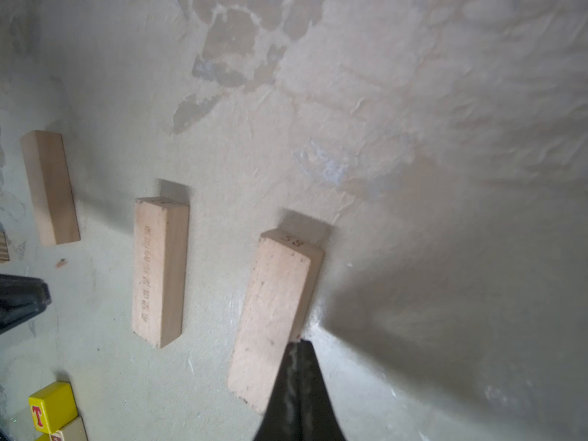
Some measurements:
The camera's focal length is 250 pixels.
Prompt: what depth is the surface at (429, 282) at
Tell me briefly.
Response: Approximately 8.9 centimeters.

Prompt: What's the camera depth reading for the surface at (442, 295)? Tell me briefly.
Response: I'd estimate 8.7 centimeters.

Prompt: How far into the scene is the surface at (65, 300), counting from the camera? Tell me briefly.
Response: The surface at (65, 300) sits about 21.2 centimeters away.

